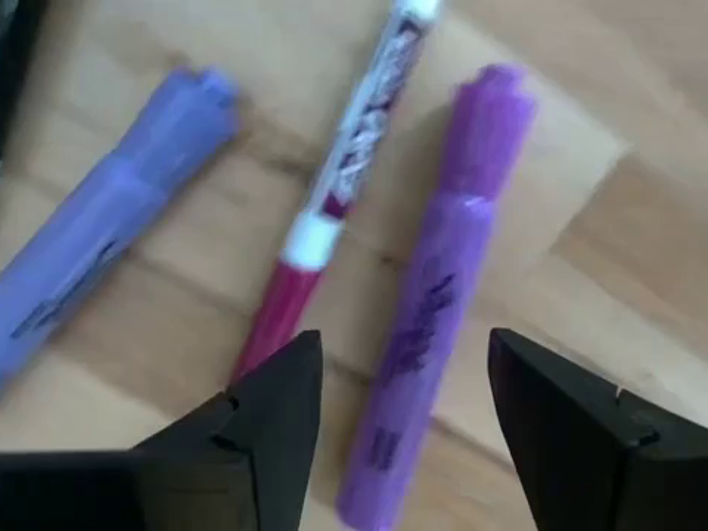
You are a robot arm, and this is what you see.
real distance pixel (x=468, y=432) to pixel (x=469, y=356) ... 22 mm
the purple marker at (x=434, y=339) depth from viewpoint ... 112 mm
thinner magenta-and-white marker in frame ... yes
